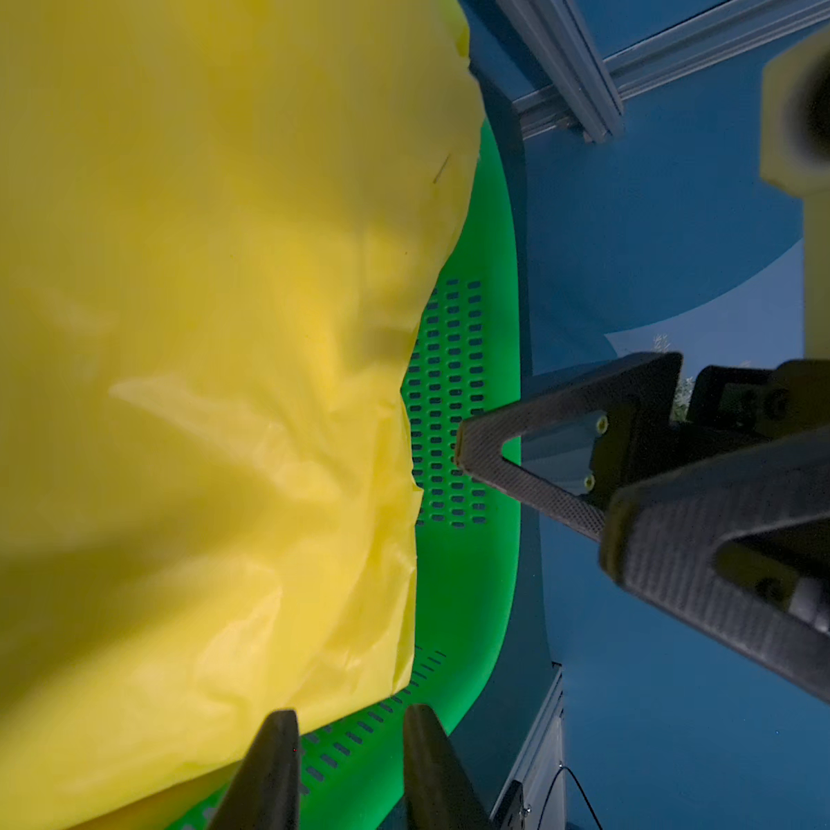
### In 3D, how far are the fingertips from the basket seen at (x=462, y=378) (cm)? Tell me briefly.
Looks like 18.6 cm.

